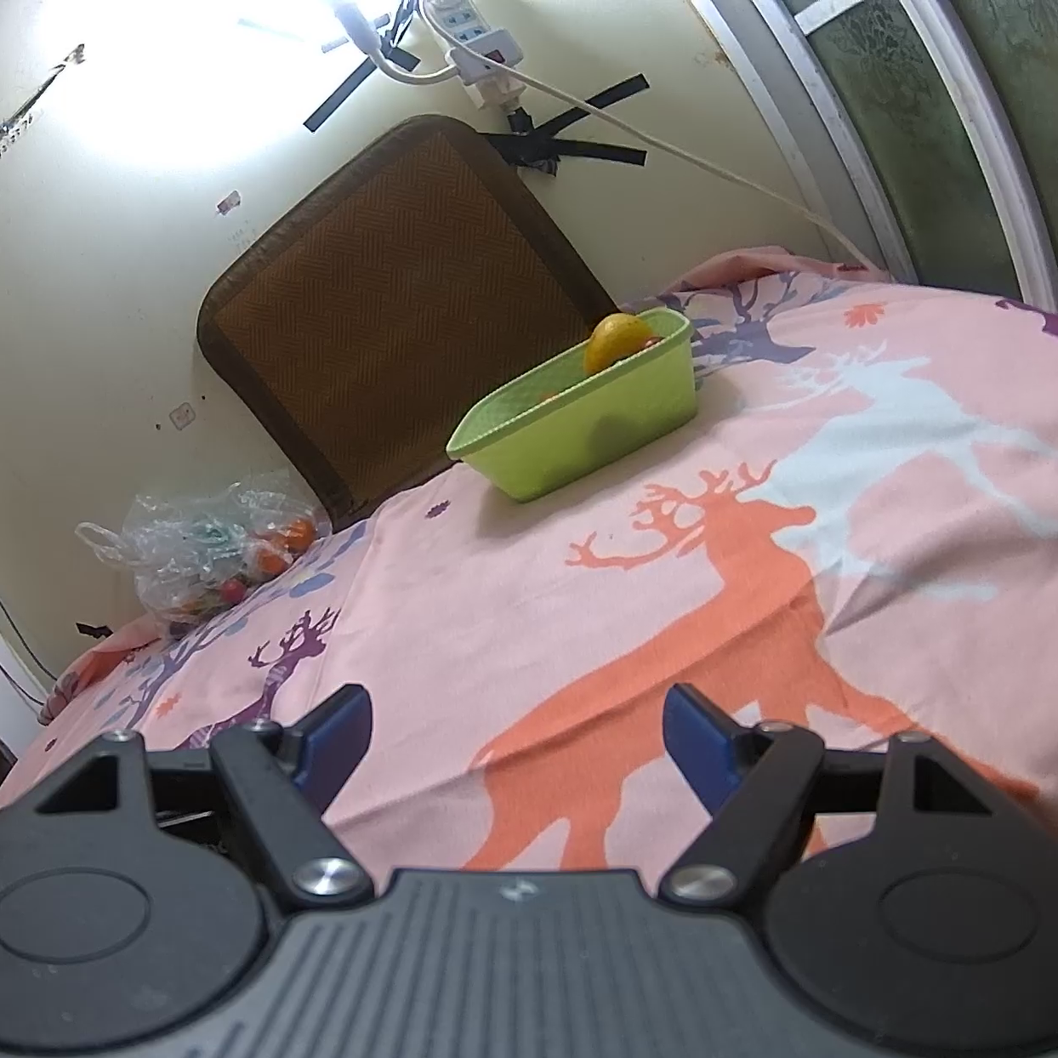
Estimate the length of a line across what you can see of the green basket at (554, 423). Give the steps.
Real size ≈ 14.5 cm
Edge pixels: (471, 464), (692, 354)
Size in the image = √((692 − 471)² + (464 − 354)²) = 247 px
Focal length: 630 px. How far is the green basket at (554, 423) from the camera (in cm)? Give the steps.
Distance = focal length × real size / size in the image = 630 × 14.5 / 247 = 37.0 cm
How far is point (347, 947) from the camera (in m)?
0.046
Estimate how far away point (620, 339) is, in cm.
42.3
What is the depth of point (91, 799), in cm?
7.0
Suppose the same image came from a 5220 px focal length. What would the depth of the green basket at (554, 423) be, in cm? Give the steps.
Distance = focal length × real size / size in the image = 5220 × 14.5 / 247 = 306.4 cm
